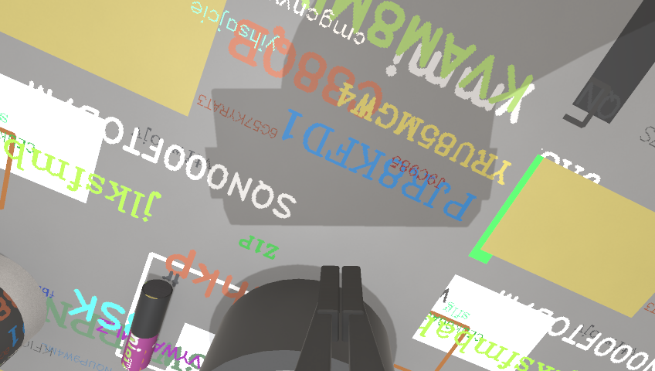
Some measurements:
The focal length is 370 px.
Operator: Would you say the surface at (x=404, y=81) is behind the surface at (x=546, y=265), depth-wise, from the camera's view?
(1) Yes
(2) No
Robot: 2
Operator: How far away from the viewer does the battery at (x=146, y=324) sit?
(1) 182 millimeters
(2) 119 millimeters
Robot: 1
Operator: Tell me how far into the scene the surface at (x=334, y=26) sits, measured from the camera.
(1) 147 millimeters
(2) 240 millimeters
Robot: 1
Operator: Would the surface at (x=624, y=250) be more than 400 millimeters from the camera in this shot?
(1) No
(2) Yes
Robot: 1
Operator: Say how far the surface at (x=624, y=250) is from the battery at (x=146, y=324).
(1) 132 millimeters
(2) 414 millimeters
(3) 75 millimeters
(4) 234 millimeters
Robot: 4
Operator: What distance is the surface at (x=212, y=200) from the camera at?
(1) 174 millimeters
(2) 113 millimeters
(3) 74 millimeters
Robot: 1
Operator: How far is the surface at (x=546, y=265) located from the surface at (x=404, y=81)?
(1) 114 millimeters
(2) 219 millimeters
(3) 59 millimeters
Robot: 1
